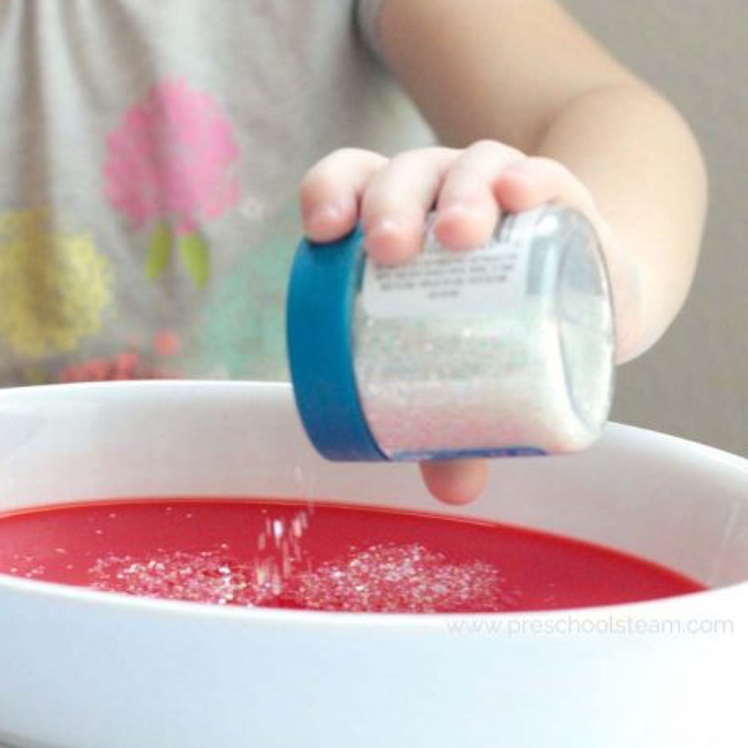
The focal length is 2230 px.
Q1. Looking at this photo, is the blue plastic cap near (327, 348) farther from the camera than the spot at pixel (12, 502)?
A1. no

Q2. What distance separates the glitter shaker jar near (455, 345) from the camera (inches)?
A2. about 20.5 in

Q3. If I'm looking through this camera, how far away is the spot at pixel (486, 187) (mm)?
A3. about 544 mm

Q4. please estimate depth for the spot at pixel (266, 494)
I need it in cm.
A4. about 66.8 cm

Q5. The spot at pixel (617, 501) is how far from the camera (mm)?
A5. about 634 mm

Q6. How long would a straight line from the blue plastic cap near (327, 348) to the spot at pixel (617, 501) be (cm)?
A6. about 14.2 cm

